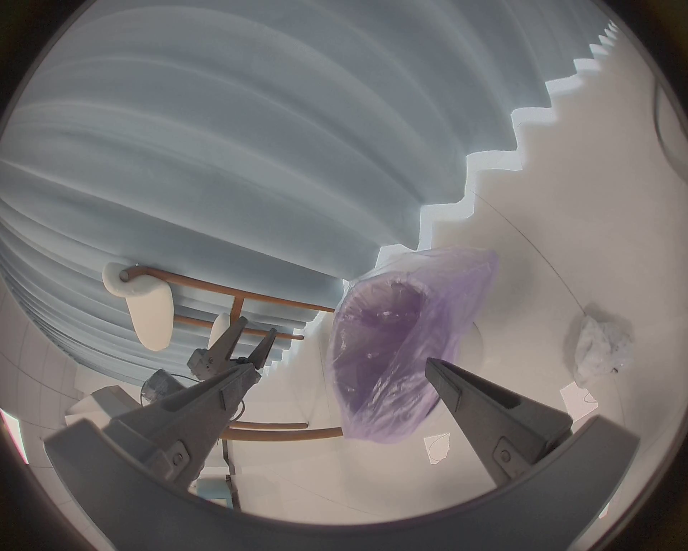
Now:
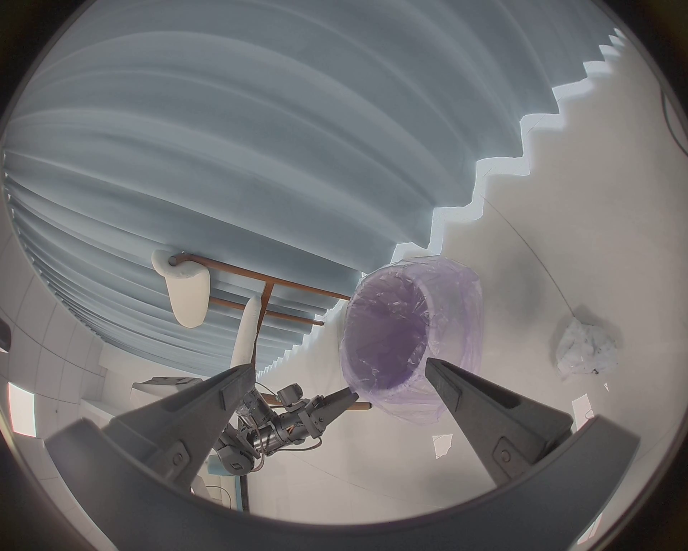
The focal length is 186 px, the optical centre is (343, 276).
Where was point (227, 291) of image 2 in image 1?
[193, 307]
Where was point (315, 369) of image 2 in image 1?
[298, 385]
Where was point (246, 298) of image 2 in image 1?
[214, 315]
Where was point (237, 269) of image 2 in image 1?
[200, 283]
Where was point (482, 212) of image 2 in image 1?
[474, 210]
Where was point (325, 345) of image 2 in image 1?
[306, 360]
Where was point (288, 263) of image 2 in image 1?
[260, 273]
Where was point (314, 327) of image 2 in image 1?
[293, 342]
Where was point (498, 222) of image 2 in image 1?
[493, 219]
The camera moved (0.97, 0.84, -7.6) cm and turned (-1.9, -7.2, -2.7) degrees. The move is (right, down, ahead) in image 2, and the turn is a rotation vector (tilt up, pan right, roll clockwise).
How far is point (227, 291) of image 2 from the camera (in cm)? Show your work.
Same point in image 1: (193, 307)
Lens distortion: too large to triangulate
Depth ≈ 73.0 cm
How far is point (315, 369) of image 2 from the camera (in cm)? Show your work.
Same point in image 1: (298, 385)
Lens distortion: too large to triangulate
Depth ≈ 95.9 cm
